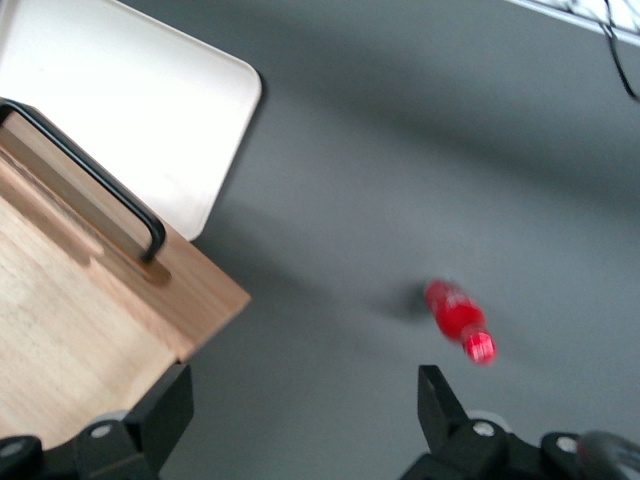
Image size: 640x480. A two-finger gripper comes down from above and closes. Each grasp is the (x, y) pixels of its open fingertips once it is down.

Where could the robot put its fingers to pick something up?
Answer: [[449, 347], [490, 318]]

